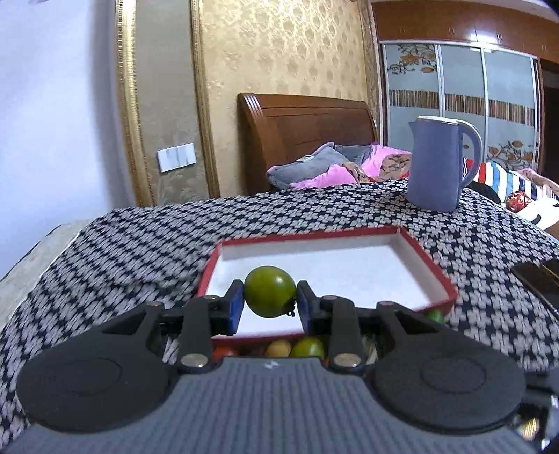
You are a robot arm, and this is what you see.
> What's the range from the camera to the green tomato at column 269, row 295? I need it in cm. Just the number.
13.8
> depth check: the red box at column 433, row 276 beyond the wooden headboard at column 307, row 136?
no
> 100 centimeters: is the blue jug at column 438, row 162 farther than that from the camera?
no
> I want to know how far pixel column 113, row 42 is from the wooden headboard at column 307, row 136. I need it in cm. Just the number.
125.0
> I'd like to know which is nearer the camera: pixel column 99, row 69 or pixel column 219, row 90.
pixel column 99, row 69
